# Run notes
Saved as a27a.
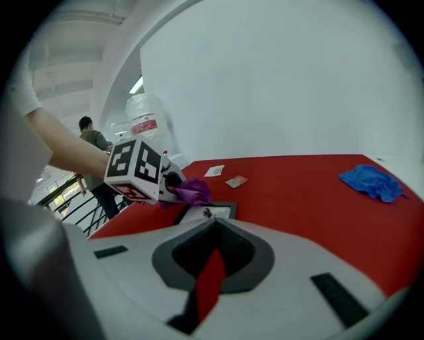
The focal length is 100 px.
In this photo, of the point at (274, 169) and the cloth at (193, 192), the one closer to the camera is the cloth at (193, 192).
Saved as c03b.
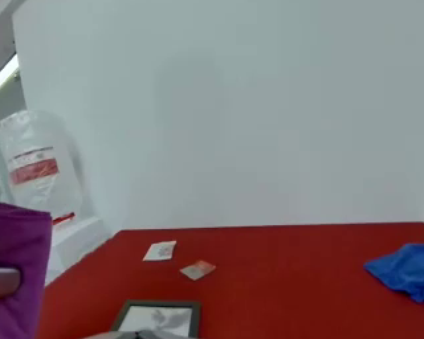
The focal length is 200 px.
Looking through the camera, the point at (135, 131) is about 72.8 centimetres away.
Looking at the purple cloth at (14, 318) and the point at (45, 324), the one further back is the point at (45, 324).
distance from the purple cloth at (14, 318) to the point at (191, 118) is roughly 69.4 centimetres
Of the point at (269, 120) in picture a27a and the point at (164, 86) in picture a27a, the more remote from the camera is the point at (164, 86) in picture a27a.
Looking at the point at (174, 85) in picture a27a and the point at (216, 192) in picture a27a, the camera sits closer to the point at (216, 192) in picture a27a.
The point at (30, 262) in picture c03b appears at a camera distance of 10.6 centimetres.
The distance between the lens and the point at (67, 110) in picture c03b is 75.6 centimetres.
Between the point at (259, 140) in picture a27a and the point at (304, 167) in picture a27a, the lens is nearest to the point at (304, 167) in picture a27a.
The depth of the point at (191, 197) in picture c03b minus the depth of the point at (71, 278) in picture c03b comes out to 32.4 centimetres.
